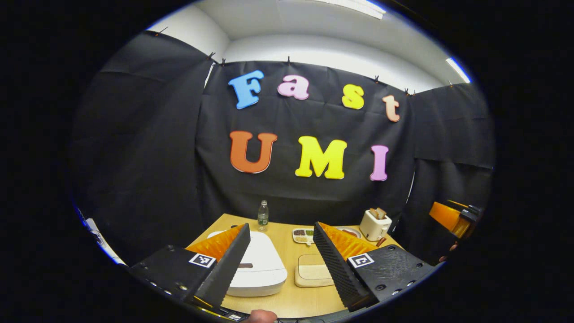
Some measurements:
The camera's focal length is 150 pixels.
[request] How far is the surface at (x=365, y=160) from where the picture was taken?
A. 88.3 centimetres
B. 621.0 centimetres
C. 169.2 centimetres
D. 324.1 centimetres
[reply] A. 88.3 centimetres
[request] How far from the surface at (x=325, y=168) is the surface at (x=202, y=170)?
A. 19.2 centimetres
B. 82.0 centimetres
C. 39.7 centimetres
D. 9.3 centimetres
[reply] B. 82.0 centimetres
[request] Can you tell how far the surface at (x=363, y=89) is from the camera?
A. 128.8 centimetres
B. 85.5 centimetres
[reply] B. 85.5 centimetres
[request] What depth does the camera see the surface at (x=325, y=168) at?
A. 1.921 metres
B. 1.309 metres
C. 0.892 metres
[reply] C. 0.892 metres
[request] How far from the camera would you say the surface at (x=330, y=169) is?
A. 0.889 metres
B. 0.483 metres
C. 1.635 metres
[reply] A. 0.889 metres
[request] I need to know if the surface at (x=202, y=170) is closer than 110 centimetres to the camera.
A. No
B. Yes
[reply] B. Yes
